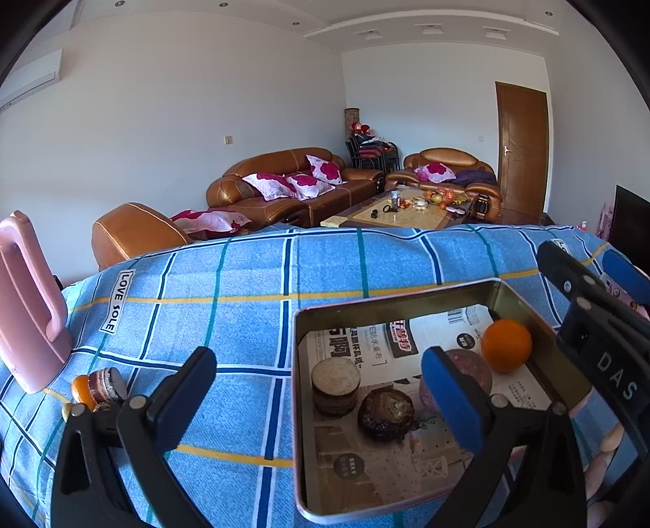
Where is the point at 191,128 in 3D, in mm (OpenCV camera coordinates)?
(-1224, -1455, 1874)

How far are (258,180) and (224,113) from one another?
0.978 metres

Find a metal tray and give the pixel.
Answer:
(299, 366)

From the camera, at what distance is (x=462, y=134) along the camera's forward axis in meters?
2.924

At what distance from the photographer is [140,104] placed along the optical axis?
53.40 inches

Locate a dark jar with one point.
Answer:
(109, 384)

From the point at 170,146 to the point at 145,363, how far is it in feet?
7.727

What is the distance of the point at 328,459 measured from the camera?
127 millimetres

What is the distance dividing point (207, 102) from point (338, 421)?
9.225 feet

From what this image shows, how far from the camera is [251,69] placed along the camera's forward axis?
210.4 cm

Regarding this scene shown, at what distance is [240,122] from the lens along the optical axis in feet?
7.491

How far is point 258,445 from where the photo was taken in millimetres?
139

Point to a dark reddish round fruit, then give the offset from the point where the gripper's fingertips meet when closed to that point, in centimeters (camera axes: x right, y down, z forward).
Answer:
(471, 368), offset (9.3, 2.0, -0.9)

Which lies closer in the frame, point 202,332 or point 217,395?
point 217,395

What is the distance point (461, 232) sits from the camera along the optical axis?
26.6 centimetres

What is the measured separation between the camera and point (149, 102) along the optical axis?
1415 millimetres

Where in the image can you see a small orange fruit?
(81, 390)

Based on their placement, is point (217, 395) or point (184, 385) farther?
point (217, 395)

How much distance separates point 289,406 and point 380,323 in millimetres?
106

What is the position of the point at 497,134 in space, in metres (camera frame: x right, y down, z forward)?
(2.779, -2.216, 2.588)

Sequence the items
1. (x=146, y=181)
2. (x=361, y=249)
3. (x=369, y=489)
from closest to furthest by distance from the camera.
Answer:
1. (x=369, y=489)
2. (x=361, y=249)
3. (x=146, y=181)

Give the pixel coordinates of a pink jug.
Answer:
[29,309]
